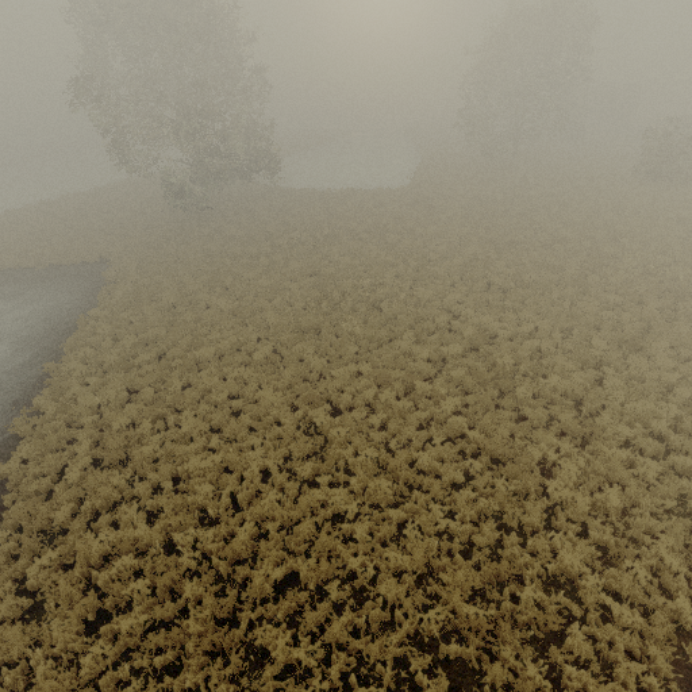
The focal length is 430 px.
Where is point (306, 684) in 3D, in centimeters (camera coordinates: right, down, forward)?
(-73, 622, 832)

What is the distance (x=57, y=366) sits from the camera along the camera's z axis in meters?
17.7

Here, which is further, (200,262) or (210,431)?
(200,262)

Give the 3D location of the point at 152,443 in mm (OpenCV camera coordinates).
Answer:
(-5903, 2952, 13429)

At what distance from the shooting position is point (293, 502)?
11.6 metres

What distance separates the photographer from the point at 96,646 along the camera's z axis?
8.92 meters

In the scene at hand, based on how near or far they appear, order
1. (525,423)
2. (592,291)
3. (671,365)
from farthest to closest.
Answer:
(592,291)
(671,365)
(525,423)

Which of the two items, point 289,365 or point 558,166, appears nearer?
point 289,365

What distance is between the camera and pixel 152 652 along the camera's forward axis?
354 inches

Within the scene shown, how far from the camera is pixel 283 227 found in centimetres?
2996

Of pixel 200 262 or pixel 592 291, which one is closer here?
pixel 592 291

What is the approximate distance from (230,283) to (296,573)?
16.4 m

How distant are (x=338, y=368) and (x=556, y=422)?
24.6 feet

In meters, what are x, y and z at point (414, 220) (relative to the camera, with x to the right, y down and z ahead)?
(4.76, -8.75, 29.63)

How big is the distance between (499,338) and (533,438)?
16.5ft

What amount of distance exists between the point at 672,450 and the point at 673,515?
230cm

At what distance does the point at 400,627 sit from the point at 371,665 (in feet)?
2.88

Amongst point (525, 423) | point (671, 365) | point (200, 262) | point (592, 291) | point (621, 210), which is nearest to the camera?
point (525, 423)

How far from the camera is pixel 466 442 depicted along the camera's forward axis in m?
12.9

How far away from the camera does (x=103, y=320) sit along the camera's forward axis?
20.1 metres

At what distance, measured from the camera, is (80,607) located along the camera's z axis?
9.52 metres
